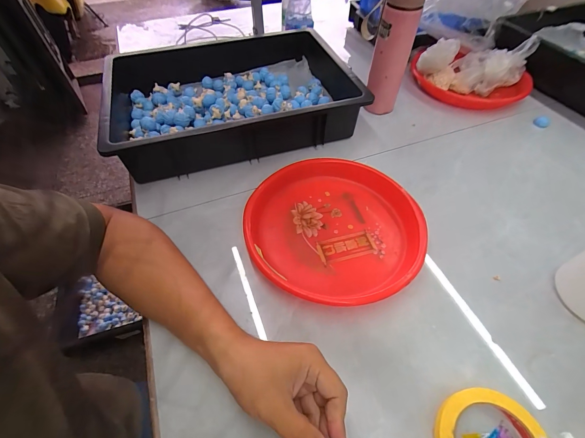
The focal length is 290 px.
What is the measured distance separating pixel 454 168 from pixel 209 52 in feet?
1.777

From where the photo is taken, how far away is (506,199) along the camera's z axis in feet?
1.574

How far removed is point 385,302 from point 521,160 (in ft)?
1.304

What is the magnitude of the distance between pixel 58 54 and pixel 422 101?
2.010 meters

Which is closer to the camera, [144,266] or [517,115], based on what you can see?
[144,266]

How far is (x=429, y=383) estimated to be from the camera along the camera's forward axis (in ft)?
1.080

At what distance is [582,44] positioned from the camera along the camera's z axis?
791 millimetres

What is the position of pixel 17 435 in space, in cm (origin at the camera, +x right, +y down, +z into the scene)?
(-21.9, 17.3, 23.3)

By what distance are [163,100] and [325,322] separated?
534mm

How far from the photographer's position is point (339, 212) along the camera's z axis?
1.532ft

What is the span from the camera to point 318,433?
25.5 cm

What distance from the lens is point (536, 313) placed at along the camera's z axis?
37.5 cm

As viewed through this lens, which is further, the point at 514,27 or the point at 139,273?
the point at 514,27

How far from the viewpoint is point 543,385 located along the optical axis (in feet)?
1.076

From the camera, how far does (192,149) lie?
0.468 m

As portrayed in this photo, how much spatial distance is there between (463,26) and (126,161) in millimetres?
822

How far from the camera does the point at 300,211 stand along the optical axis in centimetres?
46.7

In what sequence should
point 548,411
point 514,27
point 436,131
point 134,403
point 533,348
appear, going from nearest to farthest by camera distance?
point 548,411, point 533,348, point 134,403, point 436,131, point 514,27

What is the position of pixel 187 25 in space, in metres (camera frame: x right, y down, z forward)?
(-0.315, -0.580, 0.870)

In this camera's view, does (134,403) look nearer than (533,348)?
No

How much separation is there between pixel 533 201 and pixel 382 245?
270 mm

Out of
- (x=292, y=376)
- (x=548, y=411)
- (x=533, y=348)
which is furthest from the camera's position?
(x=533, y=348)

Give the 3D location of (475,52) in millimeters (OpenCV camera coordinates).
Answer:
(434, -396, 693)
